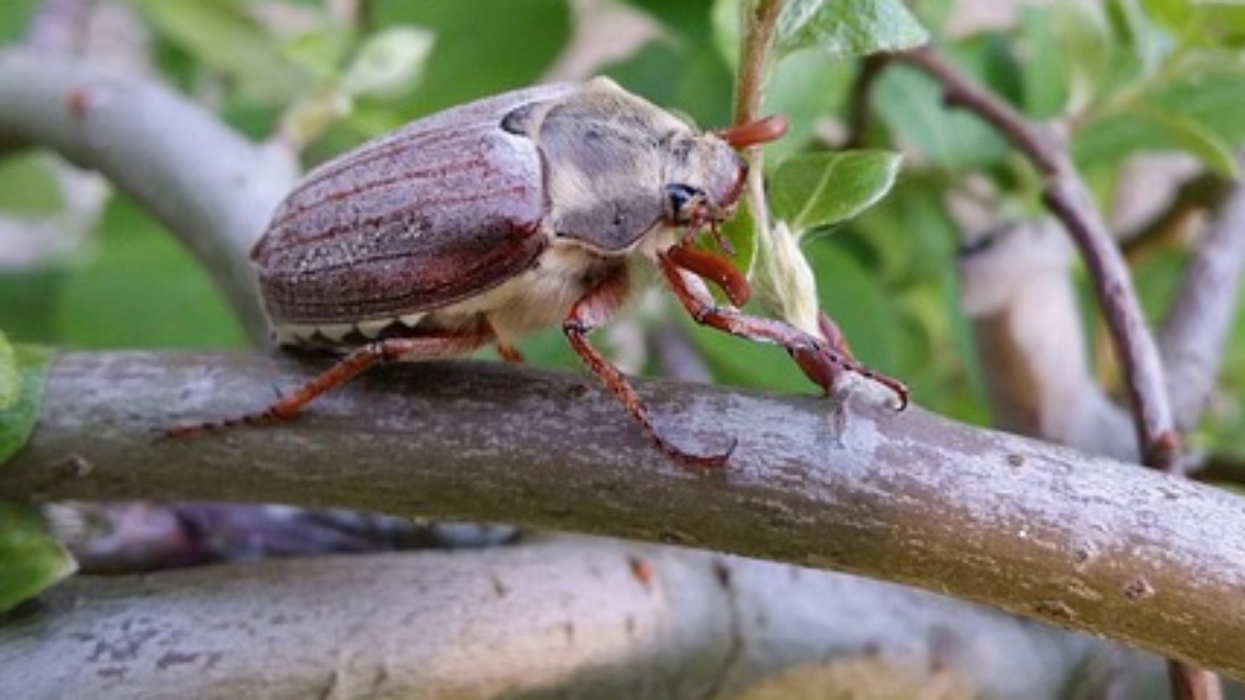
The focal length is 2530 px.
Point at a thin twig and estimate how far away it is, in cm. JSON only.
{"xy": [1089, 246], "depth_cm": 12.8}
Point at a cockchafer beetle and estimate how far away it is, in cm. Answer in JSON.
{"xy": [514, 237], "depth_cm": 12.7}
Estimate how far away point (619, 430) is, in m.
0.11
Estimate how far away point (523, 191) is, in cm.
12.7
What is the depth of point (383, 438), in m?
0.11
